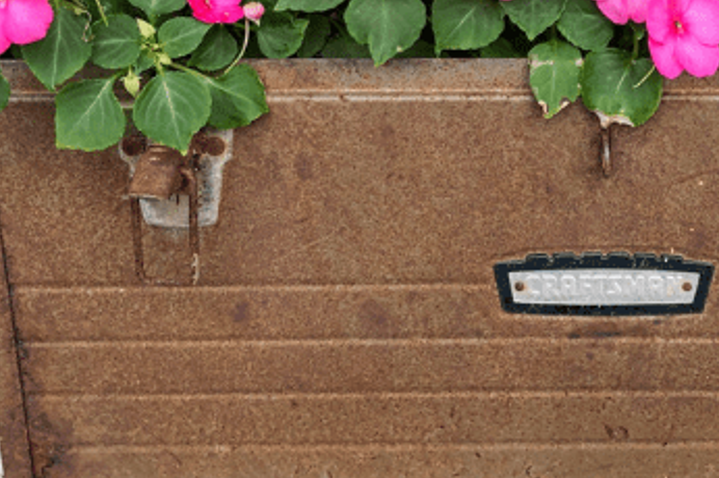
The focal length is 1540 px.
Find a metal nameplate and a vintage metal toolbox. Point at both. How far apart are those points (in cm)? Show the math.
Metal nameplate: at (603, 285), depth ≈ 59.5 cm
Vintage metal toolbox: at (572, 225), depth ≈ 59.0 cm
Difference in the image plane ≈ 2.7 cm
Depth difference = 59.5 - 59.0 = 0.5 cm
Total distance = √(difference in the image plane² + depth difference²) = √(2.7² + 0.5²) = 2.7 cm
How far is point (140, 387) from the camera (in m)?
0.607
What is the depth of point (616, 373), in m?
0.610
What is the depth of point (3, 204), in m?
0.584
